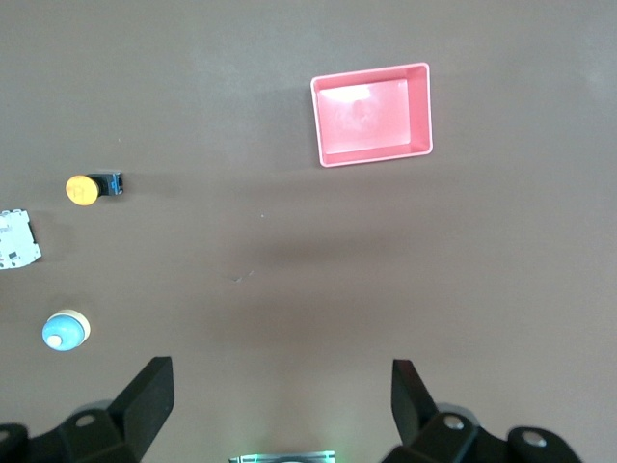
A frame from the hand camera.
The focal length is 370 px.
Q1. What is the depth gap between the gripper fingertips and the pink bin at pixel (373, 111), along the approach direction only?
A1. ~383 mm

Q2. What forward distance along the gripper's axis separates the fingertips from the yellow button?
A2. ~315 mm

Q3. What two moves in the plane perpendicular to the gripper's axis would put the TCP in line with the pink bin?
A3. 102 mm right; 187 mm up

Q4. Measure how far the yellow button sits above or below the gripper's centerline in the wrist view.
A4. 80 mm up

Q5. left/right distance from the fingertips to the yellow button
A5. 273 mm left

